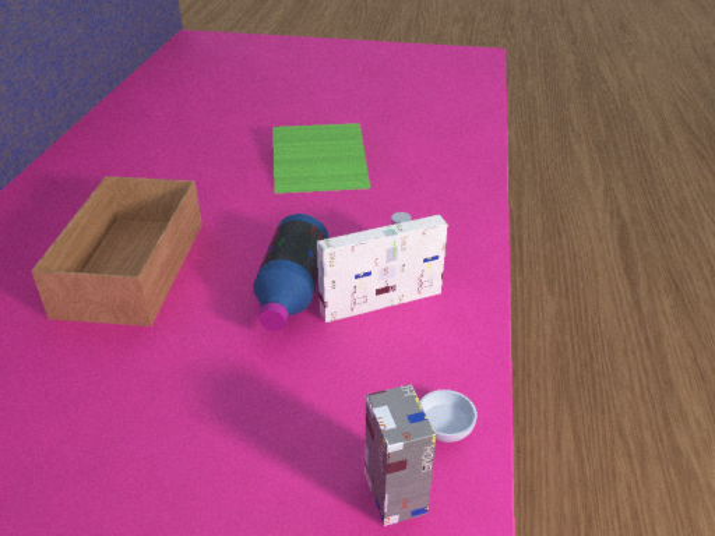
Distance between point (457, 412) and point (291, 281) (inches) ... 9.1 inches
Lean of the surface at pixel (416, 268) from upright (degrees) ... 0°
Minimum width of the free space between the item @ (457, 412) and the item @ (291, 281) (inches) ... 6.8 inches
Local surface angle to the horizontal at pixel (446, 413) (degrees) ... 0°
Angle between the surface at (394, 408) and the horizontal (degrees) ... 0°
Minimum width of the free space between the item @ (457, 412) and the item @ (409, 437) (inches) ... 1.3 inches
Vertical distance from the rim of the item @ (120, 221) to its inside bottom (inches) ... 2.7 inches
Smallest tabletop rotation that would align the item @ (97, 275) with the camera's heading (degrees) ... 6°
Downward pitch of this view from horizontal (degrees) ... 37°
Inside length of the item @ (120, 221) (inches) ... 8.1 inches
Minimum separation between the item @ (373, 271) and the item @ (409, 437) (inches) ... 8.3 inches
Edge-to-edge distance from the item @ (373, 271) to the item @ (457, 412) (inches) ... 6.1 inches
